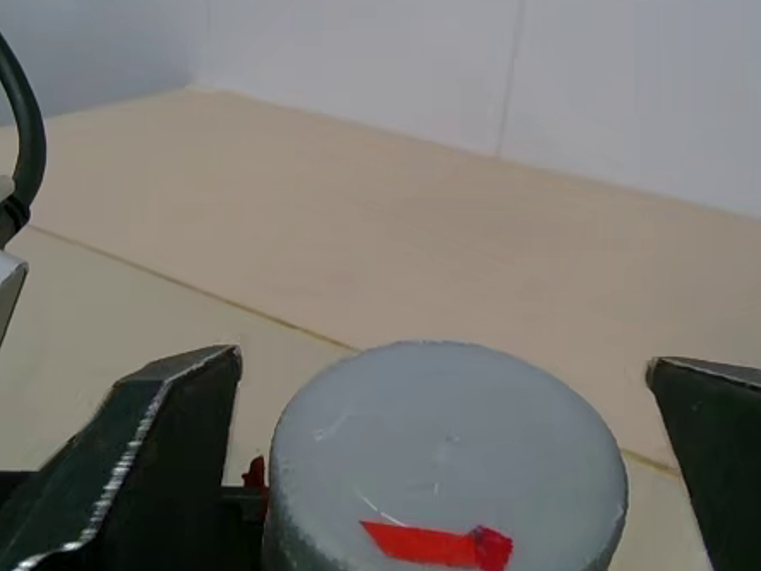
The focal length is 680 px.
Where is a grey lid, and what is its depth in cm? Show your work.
Pixel: (444, 486)
Edges: (270, 470), (621, 533)
Span in pixels = √((621 - 270)² + (533 - 470)²) = 357 px
Real span ≈ 4.3 cm
Depth = focal length × real span / span in pixels = 680 × 4.3 / 357 = 8.2 cm
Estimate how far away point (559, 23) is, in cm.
59.8
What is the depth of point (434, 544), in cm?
7.3
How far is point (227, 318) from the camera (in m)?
0.373
